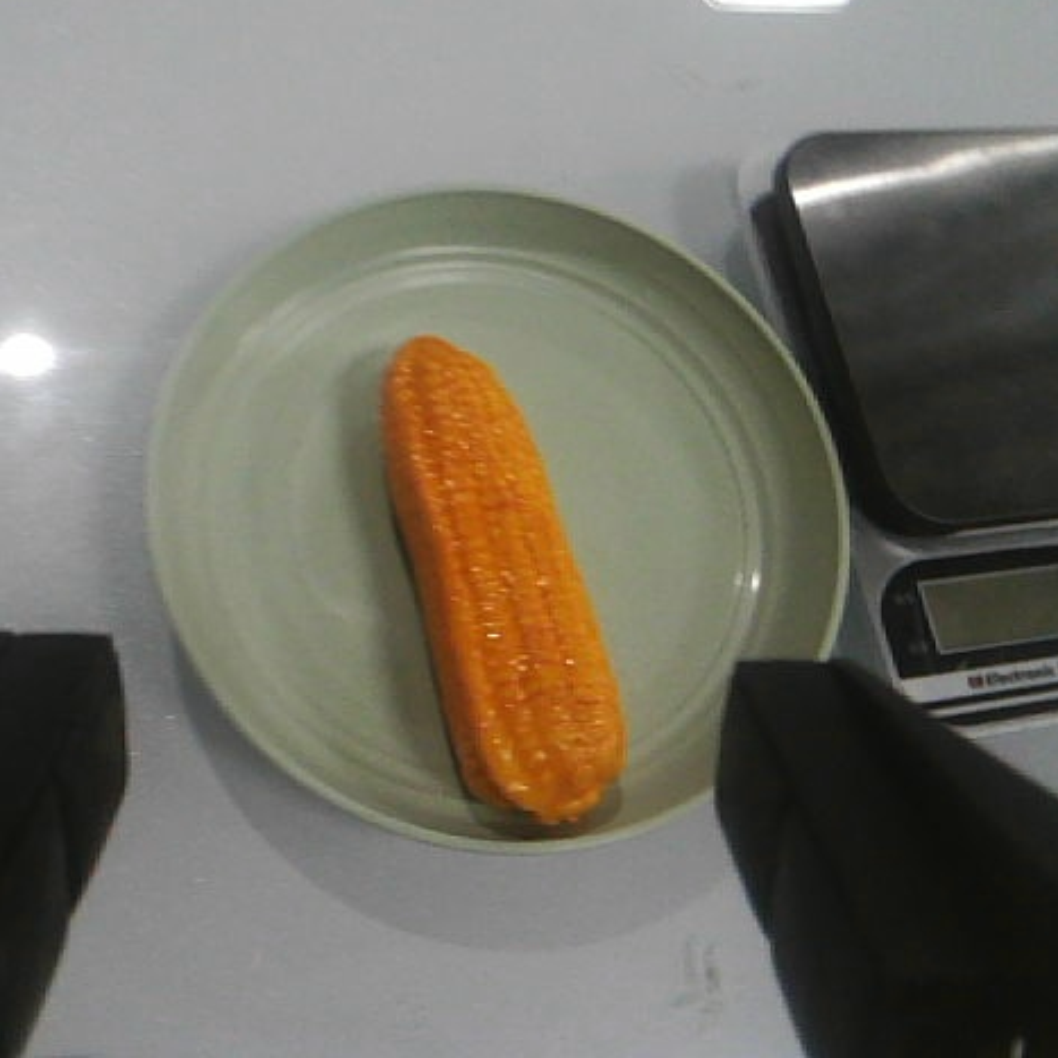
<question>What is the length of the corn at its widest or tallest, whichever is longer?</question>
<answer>13.3 cm</answer>
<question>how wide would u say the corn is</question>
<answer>4.3 cm</answer>
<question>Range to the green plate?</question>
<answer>32.3 cm</answer>
